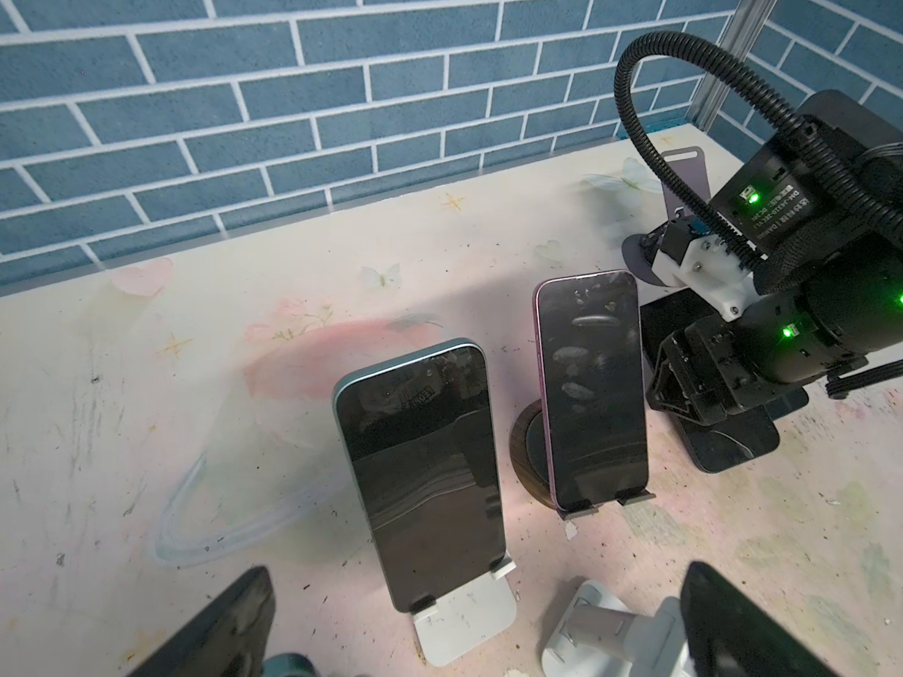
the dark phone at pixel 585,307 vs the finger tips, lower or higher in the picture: higher
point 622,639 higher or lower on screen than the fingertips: lower
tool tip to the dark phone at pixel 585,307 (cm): 19
